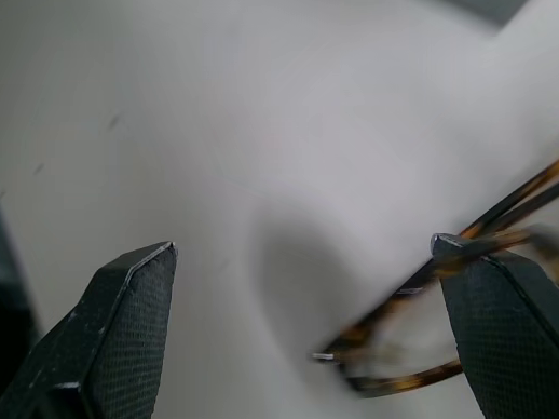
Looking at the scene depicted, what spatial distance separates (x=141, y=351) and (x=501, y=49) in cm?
14.6

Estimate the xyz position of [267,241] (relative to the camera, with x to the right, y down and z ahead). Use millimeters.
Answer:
(-4, 10, 139)

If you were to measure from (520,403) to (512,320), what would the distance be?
1.3cm

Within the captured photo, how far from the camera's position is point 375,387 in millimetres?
110

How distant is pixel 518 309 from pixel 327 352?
58 millimetres

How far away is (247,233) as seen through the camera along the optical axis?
14.2 centimetres

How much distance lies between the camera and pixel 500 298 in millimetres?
76

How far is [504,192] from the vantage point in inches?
4.88

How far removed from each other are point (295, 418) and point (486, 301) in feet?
0.20

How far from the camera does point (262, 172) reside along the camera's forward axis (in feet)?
0.50

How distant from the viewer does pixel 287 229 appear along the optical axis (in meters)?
0.14

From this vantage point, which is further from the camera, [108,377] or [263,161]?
[263,161]

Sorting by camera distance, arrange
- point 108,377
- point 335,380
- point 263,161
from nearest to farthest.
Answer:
point 108,377
point 335,380
point 263,161

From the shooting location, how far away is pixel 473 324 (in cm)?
8.5

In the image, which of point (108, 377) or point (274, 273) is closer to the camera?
point (108, 377)

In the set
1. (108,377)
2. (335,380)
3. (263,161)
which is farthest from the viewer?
(263,161)

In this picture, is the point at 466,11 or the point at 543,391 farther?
the point at 466,11

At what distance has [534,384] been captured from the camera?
0.07m

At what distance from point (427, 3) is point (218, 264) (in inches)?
4.85

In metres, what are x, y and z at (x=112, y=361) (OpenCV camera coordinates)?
(-0.025, 0.023, 0.062)

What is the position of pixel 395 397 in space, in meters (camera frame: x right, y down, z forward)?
(0.029, 0.048, 0.107)

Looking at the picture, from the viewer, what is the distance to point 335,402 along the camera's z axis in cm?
11.1

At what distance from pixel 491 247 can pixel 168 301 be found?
0.225 feet
